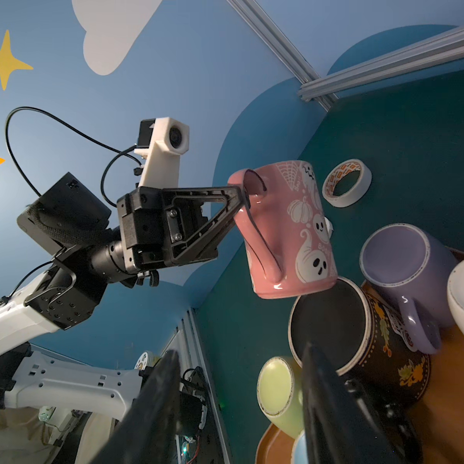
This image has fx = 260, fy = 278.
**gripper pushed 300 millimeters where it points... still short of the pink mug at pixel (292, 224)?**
No.

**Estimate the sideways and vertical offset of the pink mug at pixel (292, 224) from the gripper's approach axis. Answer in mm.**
Right by 58 millimeters, then down by 22 millimeters.

